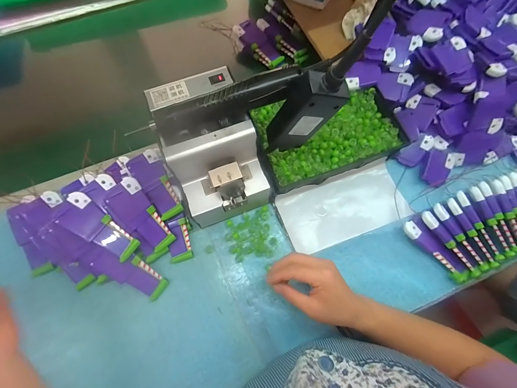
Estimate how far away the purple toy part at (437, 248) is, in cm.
42.4
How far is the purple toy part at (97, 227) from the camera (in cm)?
38.4
